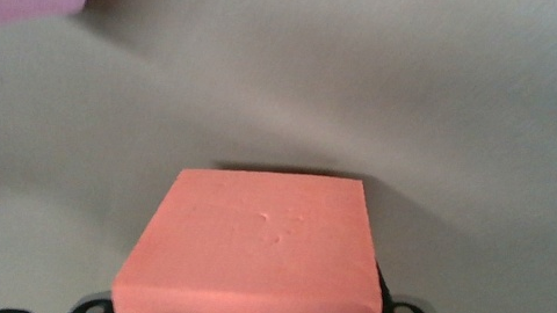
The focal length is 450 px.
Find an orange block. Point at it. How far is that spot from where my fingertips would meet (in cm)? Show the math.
Where the fingertips would meet: pixel (264, 281), depth ≈ 16.4 cm
Orange block: pixel (246, 285), depth ≈ 10.2 cm
Forward = object depth - fingertip depth = 10.2 - 16.4 = -6.2 cm
Right of the fingertips ≈ 0.0 cm
Down from the fingertips ≈ -2.3 cm
Distance = sqrt(forward^2 + right^2 + down^2) = sqrt((-6.2)^2 + 0.0^2 + (-2.3)^2) = 6.6 cm
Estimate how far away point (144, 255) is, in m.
0.111
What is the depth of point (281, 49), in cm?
15.6
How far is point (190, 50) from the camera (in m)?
0.161
